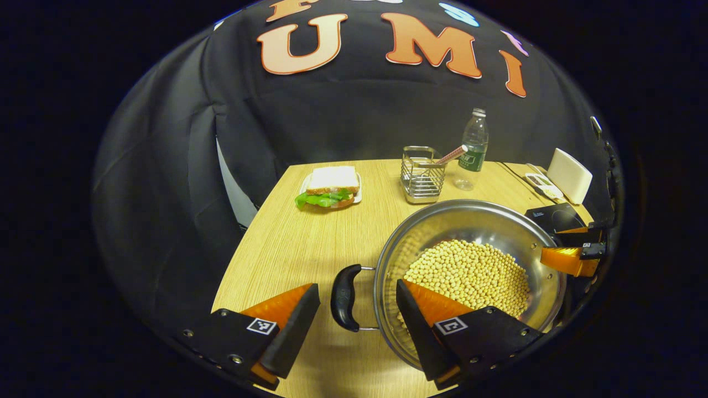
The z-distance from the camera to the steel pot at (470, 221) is 0.218 m.
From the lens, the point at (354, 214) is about 0.326 m away.
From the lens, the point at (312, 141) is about 0.589 m away.
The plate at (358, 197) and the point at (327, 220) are 0.085 m apart.
